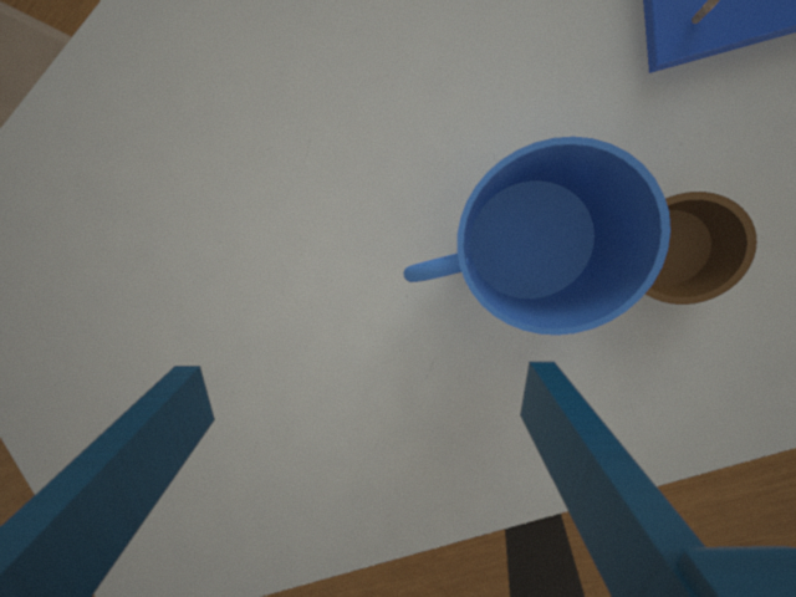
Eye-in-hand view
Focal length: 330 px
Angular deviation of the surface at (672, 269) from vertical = 90°
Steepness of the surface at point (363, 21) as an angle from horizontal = 0°
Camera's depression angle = 73°
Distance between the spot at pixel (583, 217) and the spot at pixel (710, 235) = 7.1 cm
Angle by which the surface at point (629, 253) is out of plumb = 0°
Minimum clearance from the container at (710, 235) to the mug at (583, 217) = 0.6 cm
